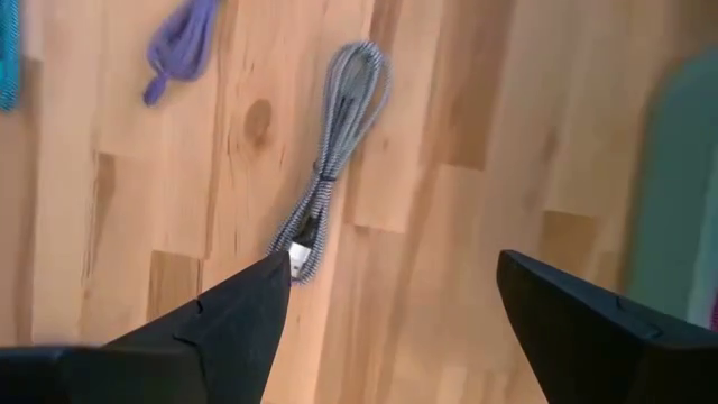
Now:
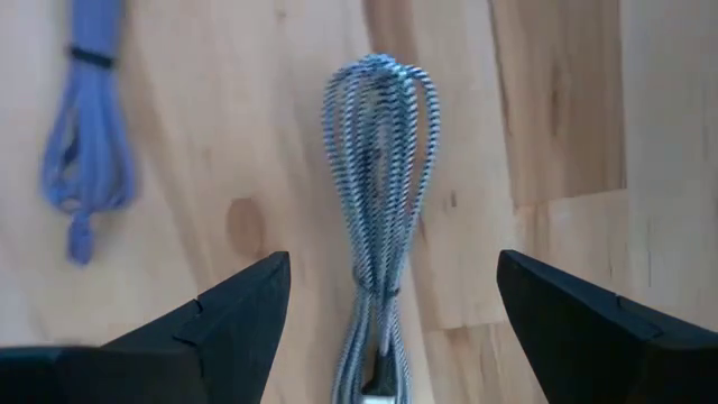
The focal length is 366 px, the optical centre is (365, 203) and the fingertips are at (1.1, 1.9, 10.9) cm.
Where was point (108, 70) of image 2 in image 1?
out of view
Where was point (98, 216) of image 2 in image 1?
[172, 80]
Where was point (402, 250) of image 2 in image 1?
[345, 159]
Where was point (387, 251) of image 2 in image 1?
[337, 153]
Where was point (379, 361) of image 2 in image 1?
[310, 221]
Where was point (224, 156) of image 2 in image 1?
[262, 72]
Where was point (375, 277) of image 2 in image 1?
[325, 167]
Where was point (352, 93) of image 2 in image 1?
[347, 61]
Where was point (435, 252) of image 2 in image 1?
[365, 174]
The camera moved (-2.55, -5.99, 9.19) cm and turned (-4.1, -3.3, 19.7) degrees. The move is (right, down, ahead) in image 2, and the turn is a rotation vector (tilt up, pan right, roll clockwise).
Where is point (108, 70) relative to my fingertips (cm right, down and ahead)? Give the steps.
In image 1: out of view, so can't triangulate
Estimated depth: about 13.9 cm
Right of the camera = (x - centre x) * depth / focal length = (108 - 365) * 13.9 / 366 = -9.8 cm
Down from the camera = (y - centre y) * depth / focal length = (70 - 203) * 13.9 / 366 = -5.1 cm
Offset = (right, down, depth) - fingertips = (-9.8, -5.1, 13.9) - (1.1, 1.9, 10.9) = (-10.9, -7.0, 3.0) cm
Between the fingers? no
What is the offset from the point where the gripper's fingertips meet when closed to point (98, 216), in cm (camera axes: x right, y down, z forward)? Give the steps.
In image 1: (172, 80)
Lens distortion: small
Corrected for the turn = (172, 80) rotated by (4.1, 3.3, -19.7) degrees = (161, 124)
Shift in y = 124 - 216 = -92 px
Pixels from centre = 124 - 203 = -79 px
Depth = (focal length * move down - pixels from centre * move ahead) / shift = (366 * (-5.99) - (-79) * 9.19) / (-92) = (-2192.34 - (-726.01)) / (-92) = -1466.33 / (-92) = 15.9 cm
Right of the camera: about -11.8 cm
Down from the camera: about 0.6 cm
Offset = (right, down, depth) - fingertips = (-11.8, 0.6, 15.9) - (1.1, 1.9, 10.9) = (-12.9, -1.3, 5.0) cm
Between the fingers? no
